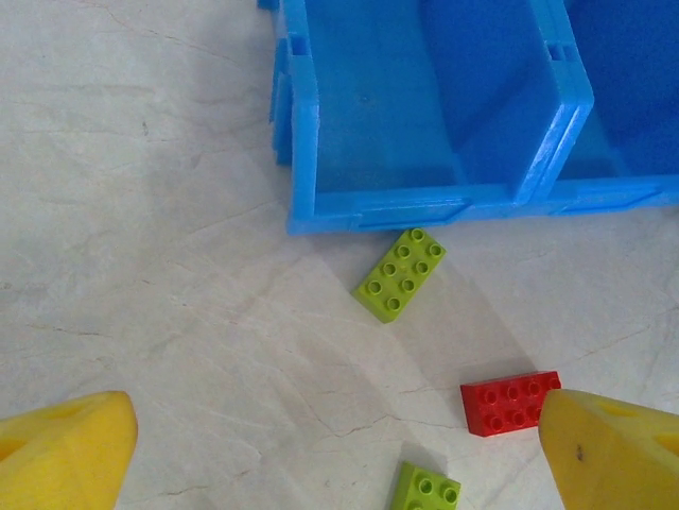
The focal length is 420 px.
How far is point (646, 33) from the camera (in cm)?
32.4
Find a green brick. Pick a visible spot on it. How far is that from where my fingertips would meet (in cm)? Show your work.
Where the fingertips would meet: at (336, 414), depth ≈ 9.3 cm
Green brick: at (400, 274), depth ≈ 27.4 cm
Ahead = object depth - fingertip depth = 27.4 - 9.3 = 18.1 cm
Right of the fingertips ≈ 4.3 cm
Down from the fingertips ≈ -2.3 cm
Straight-line distance = sqrt(ahead^2 + right^2 + down^2) = sqrt(18.1^2 + 4.3^2 + (-2.3)^2) = 18.7 cm
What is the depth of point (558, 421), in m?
0.087
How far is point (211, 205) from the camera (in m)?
0.280
